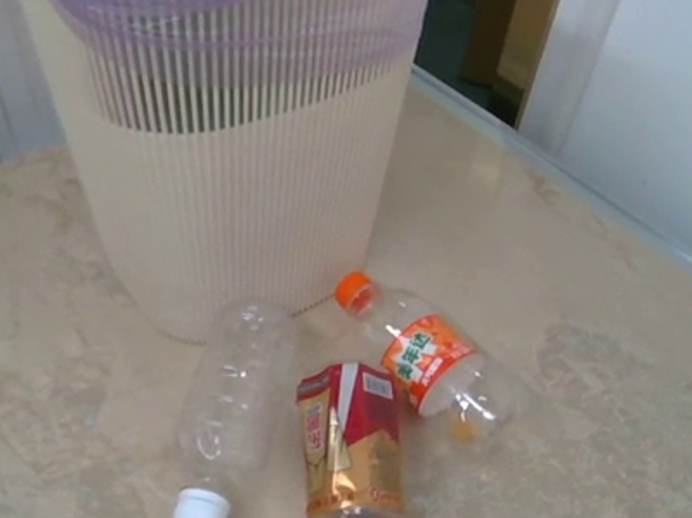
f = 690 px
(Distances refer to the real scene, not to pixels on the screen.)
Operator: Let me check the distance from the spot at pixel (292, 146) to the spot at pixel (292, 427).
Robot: 7.6 inches
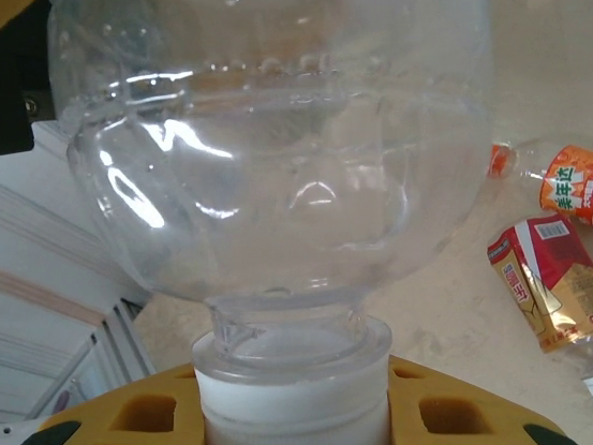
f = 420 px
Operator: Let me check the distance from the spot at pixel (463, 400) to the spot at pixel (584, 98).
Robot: 18.0 inches
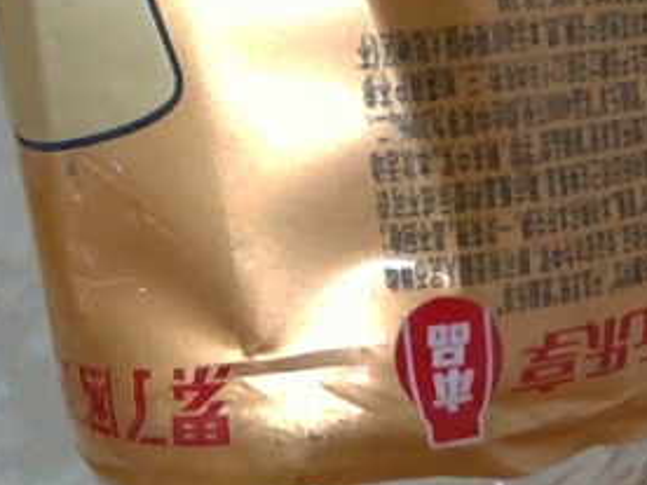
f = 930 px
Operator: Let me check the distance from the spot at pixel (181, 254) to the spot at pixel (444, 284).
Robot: 0.7 inches
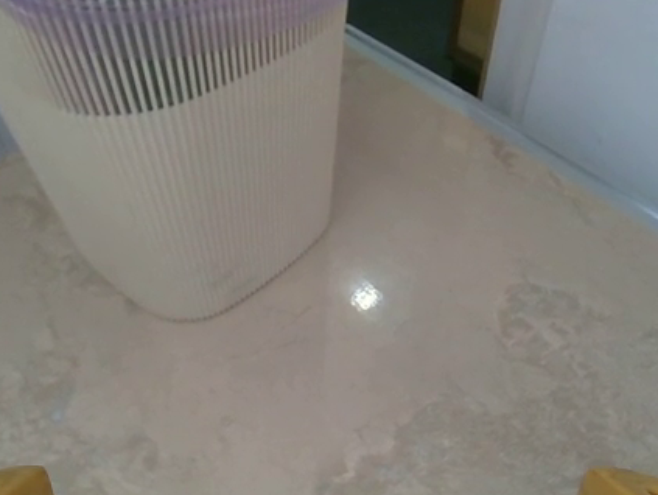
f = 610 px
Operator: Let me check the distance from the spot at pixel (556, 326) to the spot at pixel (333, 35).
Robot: 10.7 inches
